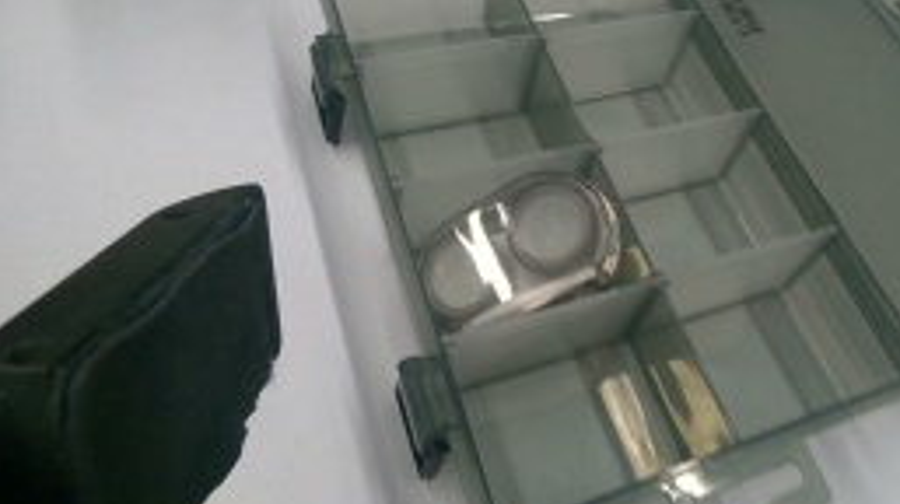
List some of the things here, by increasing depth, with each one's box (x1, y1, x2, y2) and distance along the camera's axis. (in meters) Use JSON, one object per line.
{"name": "round metallic object", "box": [424, 238, 497, 322], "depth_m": 0.214}
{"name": "round metallic object", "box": [511, 182, 599, 273], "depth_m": 0.220}

